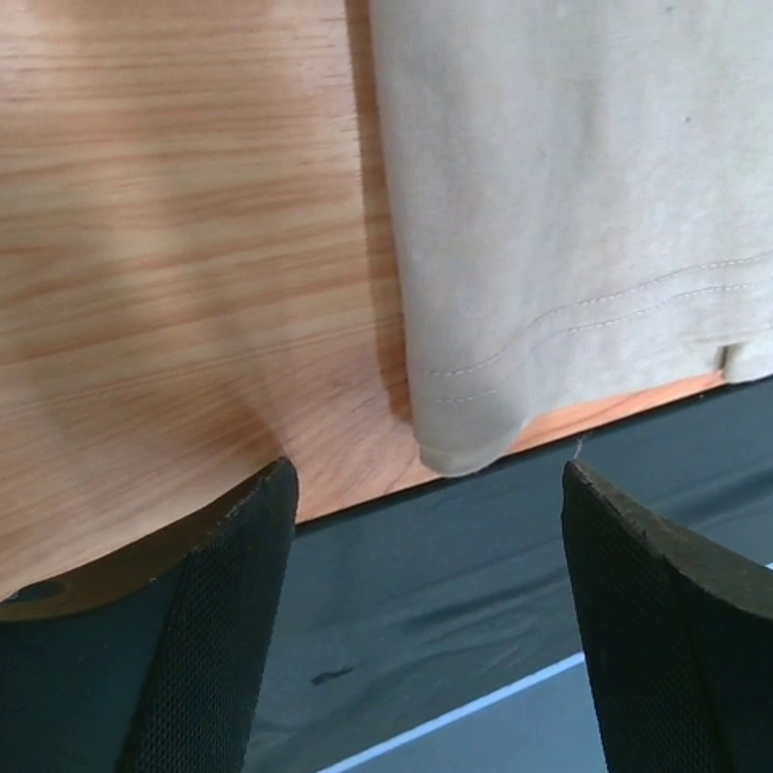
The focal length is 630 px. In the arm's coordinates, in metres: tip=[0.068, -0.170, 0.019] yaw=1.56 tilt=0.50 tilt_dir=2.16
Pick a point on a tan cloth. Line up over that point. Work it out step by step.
Tan cloth: at (651, 192)
Going straight down, the gripper lands at: (414, 459)
Offset right in the picture ≈ 0.063 m
Offset up in the picture ≈ 0.057 m
Picture right, in the arm's axes = (cos(yaw), sin(yaw)) = (cos(1.56), sin(1.56)) = (0.011, 1.000)
Picture up, in the arm's axes = (-sin(yaw), cos(yaw)) = (-1.000, 0.011)
Move = offset right × picture right + offset up × picture up = 0.063 × (0.011, 1.000) + 0.057 × (-1.000, 0.011) = (-0.056, 0.064) m
Target = tip + move = (0.068, -0.170) + (-0.056, 0.064) = (0.012, -0.106) m
Distance to move = √((-0.056)² + 0.064²) = 0.085 m
Lined up before the move (within 0.02 m)? 0.085 ≥ 0.02, so no
